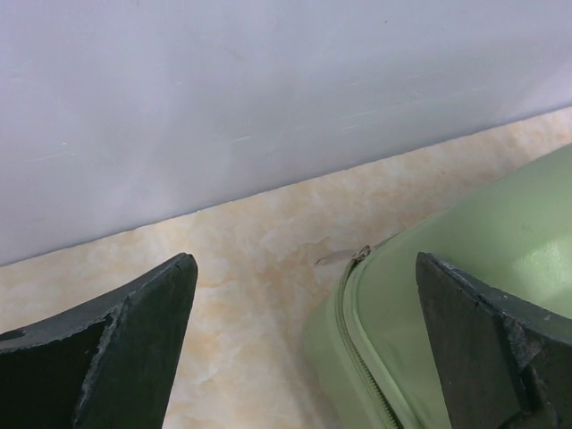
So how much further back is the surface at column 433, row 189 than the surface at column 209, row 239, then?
0.09 m
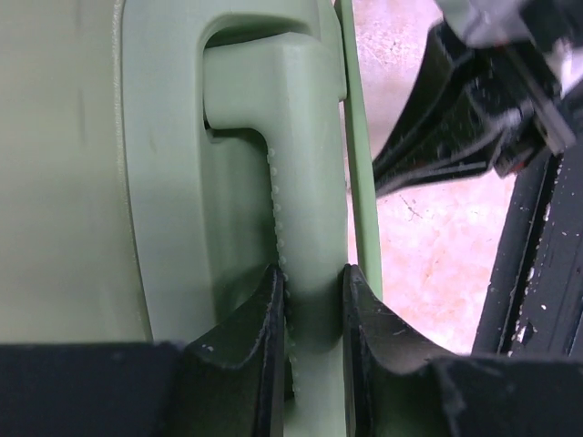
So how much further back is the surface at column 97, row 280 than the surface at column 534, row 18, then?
0.03 m
